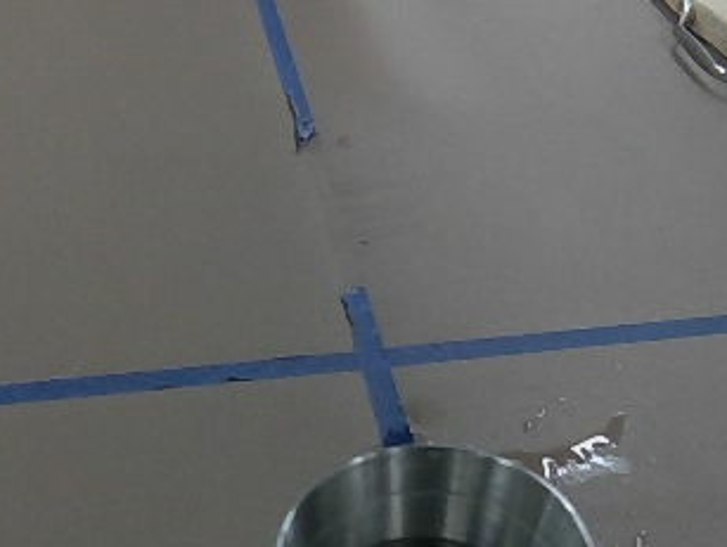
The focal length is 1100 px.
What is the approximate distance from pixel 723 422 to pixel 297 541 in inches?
8.96

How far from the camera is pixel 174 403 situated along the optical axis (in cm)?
35.6

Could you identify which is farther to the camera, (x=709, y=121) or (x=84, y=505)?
(x=709, y=121)

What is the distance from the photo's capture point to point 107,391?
1.178ft

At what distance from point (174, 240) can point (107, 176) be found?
2.22 inches

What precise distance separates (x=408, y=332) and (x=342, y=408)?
47 mm

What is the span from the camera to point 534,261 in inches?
16.92

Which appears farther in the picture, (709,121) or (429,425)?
(709,121)

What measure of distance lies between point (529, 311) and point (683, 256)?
0.078 metres

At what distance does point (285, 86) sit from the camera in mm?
545

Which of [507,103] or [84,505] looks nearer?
[84,505]

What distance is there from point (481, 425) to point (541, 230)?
0.122m

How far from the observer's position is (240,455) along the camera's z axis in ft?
1.103

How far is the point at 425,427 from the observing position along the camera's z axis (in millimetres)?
350

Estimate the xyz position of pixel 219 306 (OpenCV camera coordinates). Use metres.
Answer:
(-0.052, 0.012, 0.398)

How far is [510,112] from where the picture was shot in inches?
21.02

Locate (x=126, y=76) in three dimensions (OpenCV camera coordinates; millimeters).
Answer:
(-114, -94, 547)

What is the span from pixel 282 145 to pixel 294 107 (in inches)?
1.43

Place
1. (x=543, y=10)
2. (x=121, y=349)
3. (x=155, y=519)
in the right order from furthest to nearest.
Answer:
(x=543, y=10) → (x=121, y=349) → (x=155, y=519)

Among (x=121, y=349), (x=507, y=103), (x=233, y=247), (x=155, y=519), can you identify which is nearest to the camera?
(x=155, y=519)

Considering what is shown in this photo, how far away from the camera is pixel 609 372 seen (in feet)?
1.230

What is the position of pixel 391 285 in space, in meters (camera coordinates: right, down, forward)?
(0.011, 0.005, 0.413)

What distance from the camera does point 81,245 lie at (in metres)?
0.427
